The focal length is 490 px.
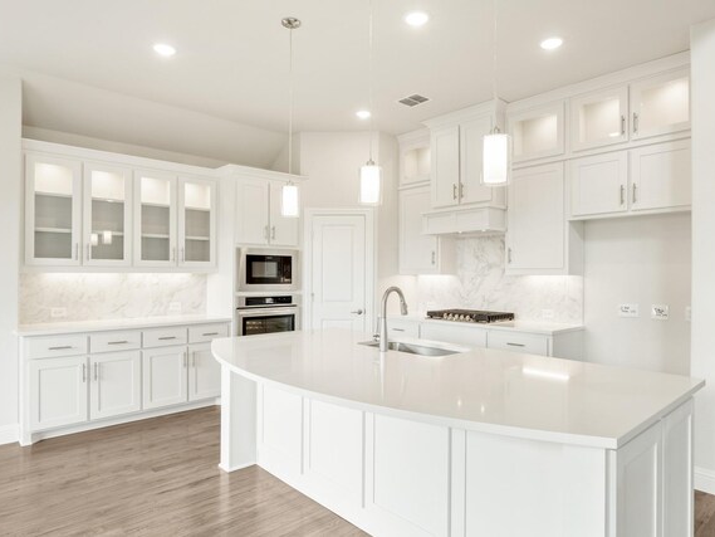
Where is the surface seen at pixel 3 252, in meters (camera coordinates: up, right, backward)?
(0.12, -2.69, -3.80)

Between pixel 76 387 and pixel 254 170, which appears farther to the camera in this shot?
pixel 254 170

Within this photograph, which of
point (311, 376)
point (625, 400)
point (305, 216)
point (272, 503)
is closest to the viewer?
point (625, 400)

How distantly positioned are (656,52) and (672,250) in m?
1.43

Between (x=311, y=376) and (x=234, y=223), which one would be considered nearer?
(x=311, y=376)

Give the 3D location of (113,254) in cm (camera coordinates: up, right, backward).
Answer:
(12, -216, -442)

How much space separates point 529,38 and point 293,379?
2.67 meters

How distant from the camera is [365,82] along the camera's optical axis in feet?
13.1

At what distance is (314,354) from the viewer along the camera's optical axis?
103 inches

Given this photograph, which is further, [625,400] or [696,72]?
[696,72]

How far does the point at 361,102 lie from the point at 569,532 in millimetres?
3800

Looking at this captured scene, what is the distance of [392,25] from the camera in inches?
121

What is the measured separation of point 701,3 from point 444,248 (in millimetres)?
2905

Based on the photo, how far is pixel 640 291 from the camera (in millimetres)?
3821

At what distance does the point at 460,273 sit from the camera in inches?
204

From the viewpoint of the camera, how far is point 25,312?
14.0ft

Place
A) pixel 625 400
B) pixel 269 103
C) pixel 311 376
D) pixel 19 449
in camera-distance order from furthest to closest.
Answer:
1. pixel 269 103
2. pixel 19 449
3. pixel 311 376
4. pixel 625 400

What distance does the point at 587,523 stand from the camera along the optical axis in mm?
1443

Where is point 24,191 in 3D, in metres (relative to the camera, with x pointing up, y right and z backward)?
(0.61, -2.65, -3.98)

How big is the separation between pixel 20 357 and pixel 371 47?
3483 mm

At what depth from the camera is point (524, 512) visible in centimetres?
179

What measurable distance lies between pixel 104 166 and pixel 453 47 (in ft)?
10.2

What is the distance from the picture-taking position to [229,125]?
16.5 feet
